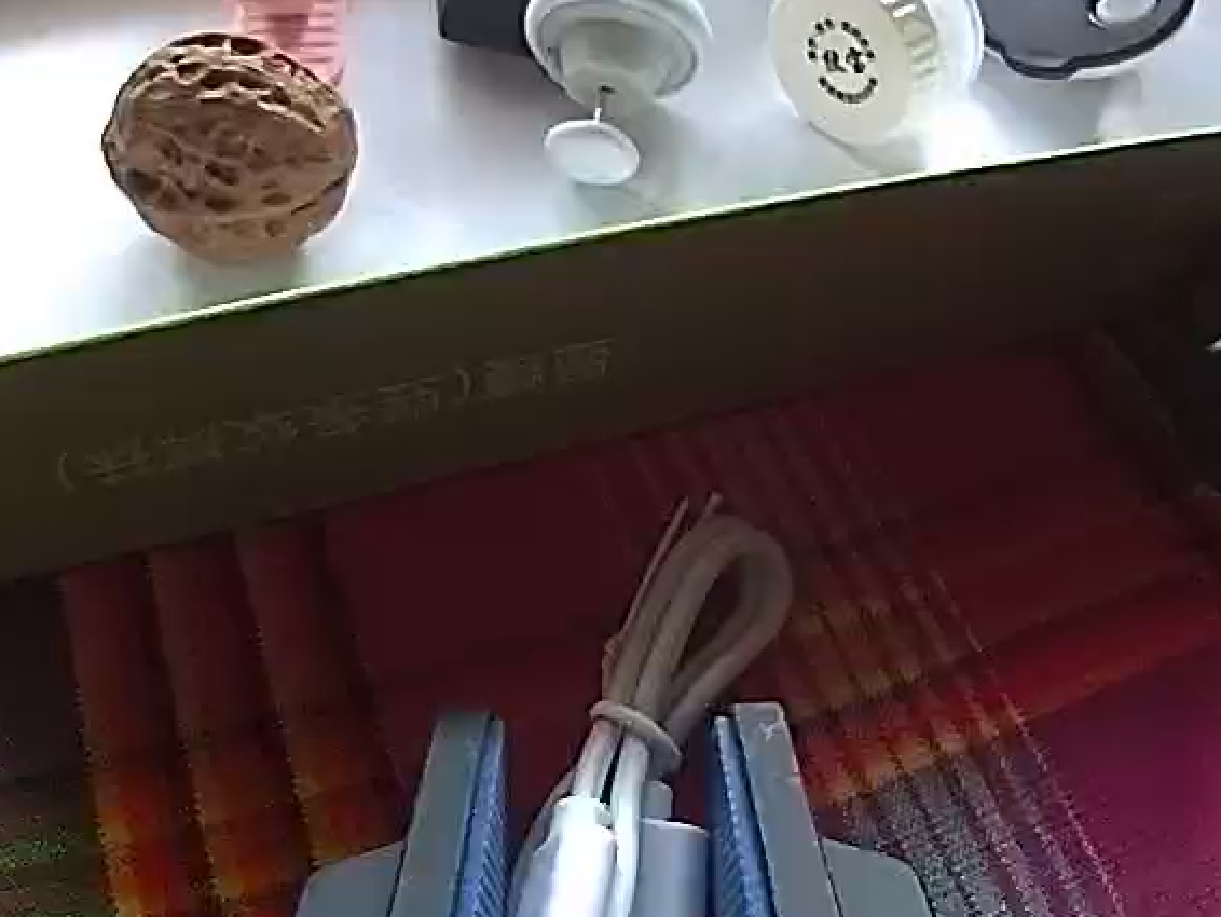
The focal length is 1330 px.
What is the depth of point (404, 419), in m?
0.14
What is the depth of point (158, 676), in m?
0.13
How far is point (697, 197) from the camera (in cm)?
18.1
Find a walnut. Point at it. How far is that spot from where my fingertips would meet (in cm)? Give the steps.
Where the fingertips would meet: pixel (599, 754), depth ≈ 13.1 cm
Walnut: pixel (225, 145), depth ≈ 14.8 cm
Forward = object depth - fingertip depth = 14.8 - 13.1 = 1.7 cm
Right of the fingertips ≈ -4.3 cm
Down from the fingertips ≈ -6.5 cm
Straight-line distance = sqrt(forward^2 + right^2 + down^2) = sqrt(1.7^2 + (-4.3)^2 + (-6.5)^2) = 8.0 cm
